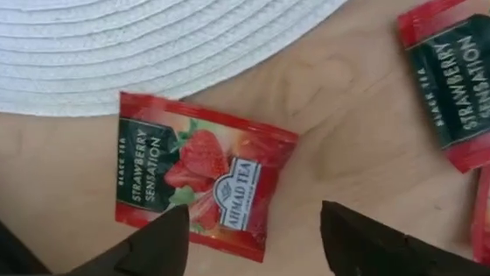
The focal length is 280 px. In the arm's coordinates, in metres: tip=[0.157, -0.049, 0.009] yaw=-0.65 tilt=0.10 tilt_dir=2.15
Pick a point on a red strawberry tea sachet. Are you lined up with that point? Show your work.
Red strawberry tea sachet: at (203, 158)
Going straight down, the gripper lands at: (252, 197)
Offset right in the picture ≈ -0.021 m
Offset up in the picture ≈ 0.016 m
Picture right, in the arm's axes = (cos(yaw), sin(yaw)) = (cos(-0.65), sin(-0.65)) = (0.796, -0.605)
Picture up, in the arm's axes = (-sin(yaw), cos(yaw)) = (0.605, 0.796)
Move = offset right · picture right + offset up · picture up = -0.021 · (0.796, -0.605) + 0.016 · (0.605, 0.796) = (-0.007, 0.025) m
Goal = tip + move = (0.157, -0.049) + (-0.007, 0.025) = (0.150, -0.024) m
Length of the move = √((-0.007)² + 0.025²) = 0.026 m
Lined up (within 0.02 m)? 0.026 ≥ 0.02, so no
